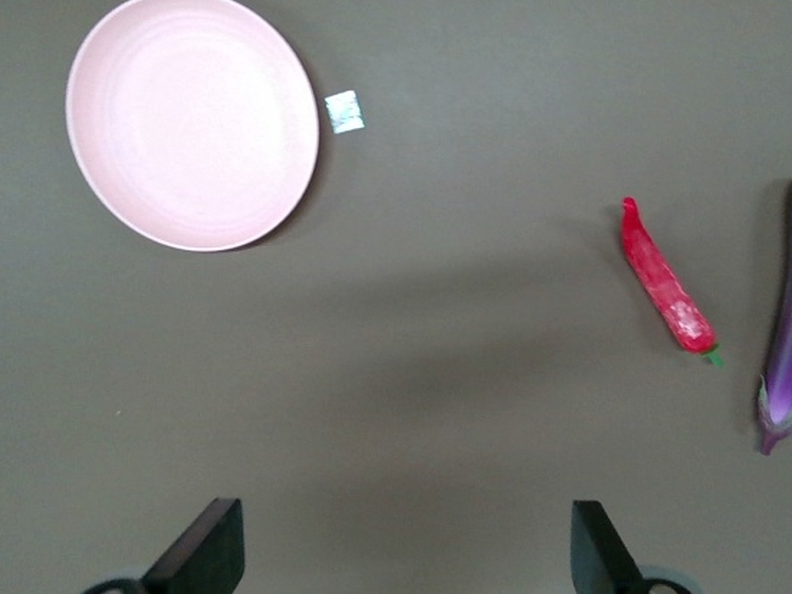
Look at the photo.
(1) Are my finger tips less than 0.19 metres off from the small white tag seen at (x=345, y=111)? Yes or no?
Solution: No.
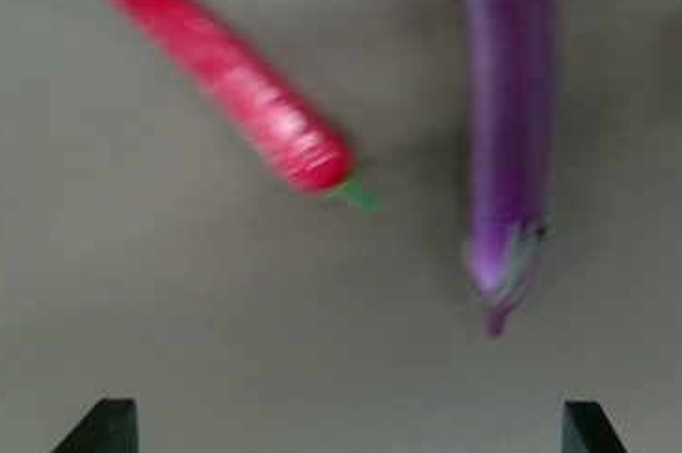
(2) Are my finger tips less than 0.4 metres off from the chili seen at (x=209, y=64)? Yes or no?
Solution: Yes.
